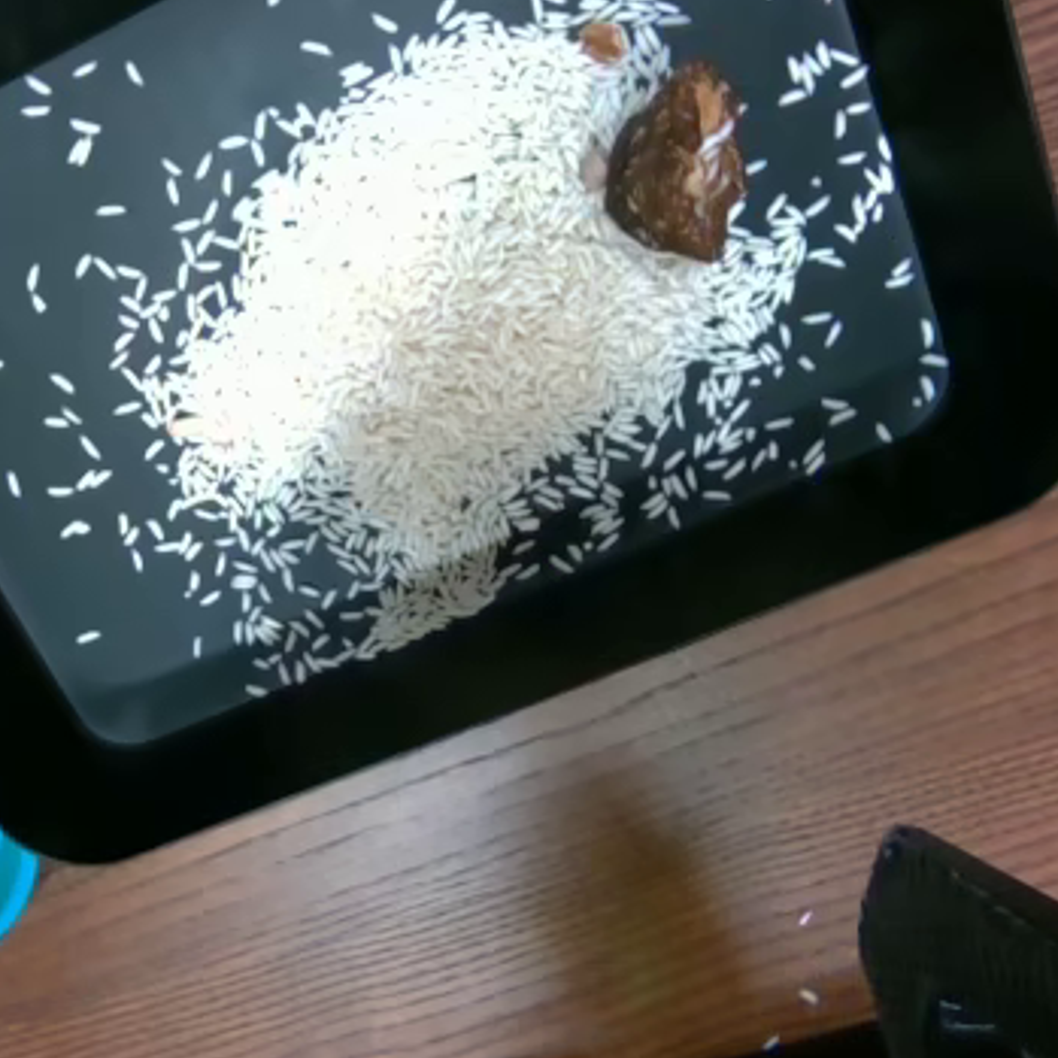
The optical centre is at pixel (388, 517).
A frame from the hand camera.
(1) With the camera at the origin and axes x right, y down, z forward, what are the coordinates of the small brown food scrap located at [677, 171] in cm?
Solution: (6.0, -7.2, 20.4)
